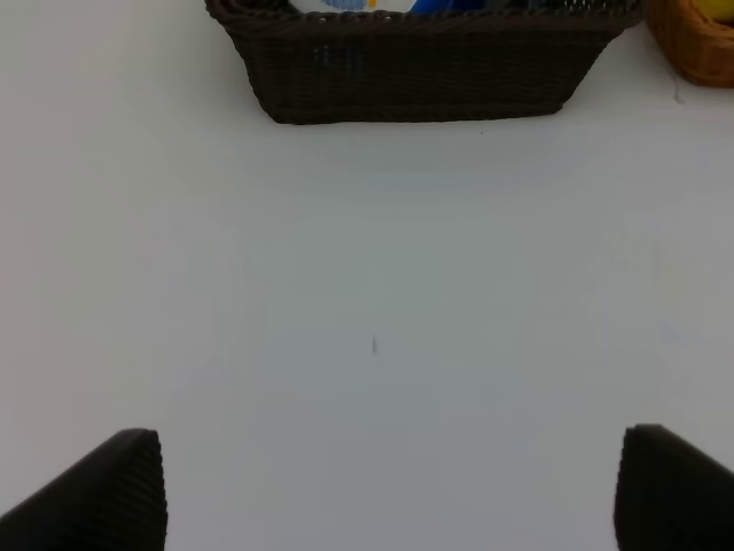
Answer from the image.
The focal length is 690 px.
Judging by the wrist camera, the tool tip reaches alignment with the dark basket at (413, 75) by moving up.
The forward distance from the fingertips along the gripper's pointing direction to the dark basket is 41.6 centimeters.
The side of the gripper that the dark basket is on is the right.
